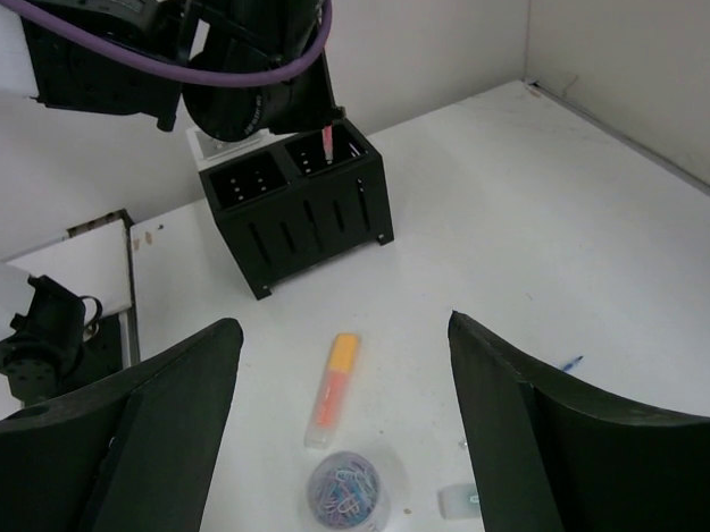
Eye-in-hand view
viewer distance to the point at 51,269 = 64.5 centimeters.
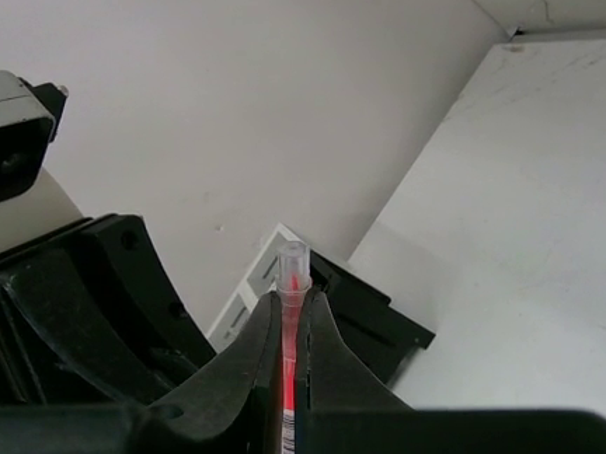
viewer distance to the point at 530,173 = 57.2 centimeters.
